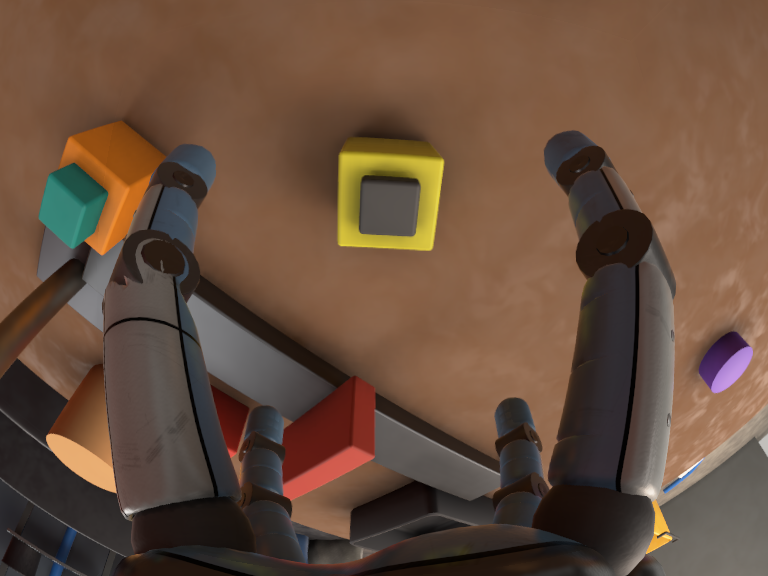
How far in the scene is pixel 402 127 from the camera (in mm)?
181

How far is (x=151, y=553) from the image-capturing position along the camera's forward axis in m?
0.029

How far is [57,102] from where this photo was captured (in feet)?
0.500

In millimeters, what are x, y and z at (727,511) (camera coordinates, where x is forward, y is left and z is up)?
(2009, -3476, -2262)

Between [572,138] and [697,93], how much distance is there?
0.188m

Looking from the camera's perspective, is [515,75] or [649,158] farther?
[649,158]

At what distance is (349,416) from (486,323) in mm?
114

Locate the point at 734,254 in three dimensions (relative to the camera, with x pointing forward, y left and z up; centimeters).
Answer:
(22.1, -31.6, 3.0)

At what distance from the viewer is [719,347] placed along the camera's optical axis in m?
0.270

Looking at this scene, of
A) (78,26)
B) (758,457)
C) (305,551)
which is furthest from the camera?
(758,457)

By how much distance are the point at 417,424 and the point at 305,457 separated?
4.21 inches

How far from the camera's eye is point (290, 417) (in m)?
0.273

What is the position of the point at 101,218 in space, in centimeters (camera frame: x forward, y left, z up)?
(14.9, 14.8, 3.6)

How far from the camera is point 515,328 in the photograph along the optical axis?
0.834ft

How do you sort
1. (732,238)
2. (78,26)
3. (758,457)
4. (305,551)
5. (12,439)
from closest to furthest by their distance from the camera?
(78,26) → (732,238) → (12,439) → (305,551) → (758,457)

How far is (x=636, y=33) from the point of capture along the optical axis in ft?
0.469

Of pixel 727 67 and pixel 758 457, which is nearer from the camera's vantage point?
pixel 727 67

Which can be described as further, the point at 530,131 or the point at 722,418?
the point at 722,418

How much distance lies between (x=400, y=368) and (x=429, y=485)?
161mm

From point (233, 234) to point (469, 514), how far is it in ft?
1.210

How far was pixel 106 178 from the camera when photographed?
5.46 inches

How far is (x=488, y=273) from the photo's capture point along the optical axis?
22.9 centimetres

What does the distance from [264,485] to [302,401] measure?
0.143 metres
